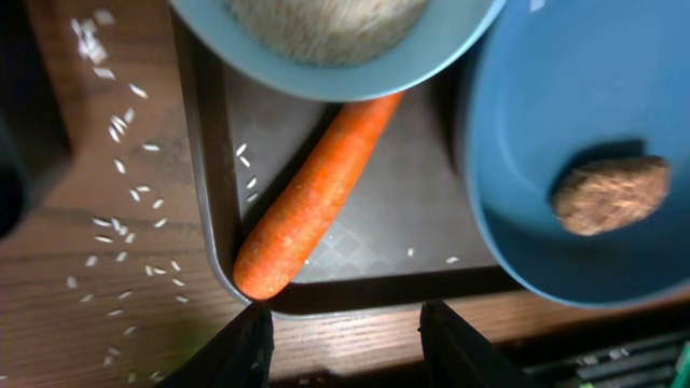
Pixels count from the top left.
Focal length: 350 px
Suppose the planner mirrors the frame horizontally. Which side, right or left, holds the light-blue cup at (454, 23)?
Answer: left
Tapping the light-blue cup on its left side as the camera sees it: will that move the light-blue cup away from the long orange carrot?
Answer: yes
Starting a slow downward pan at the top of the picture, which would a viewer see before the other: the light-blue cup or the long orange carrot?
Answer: the light-blue cup
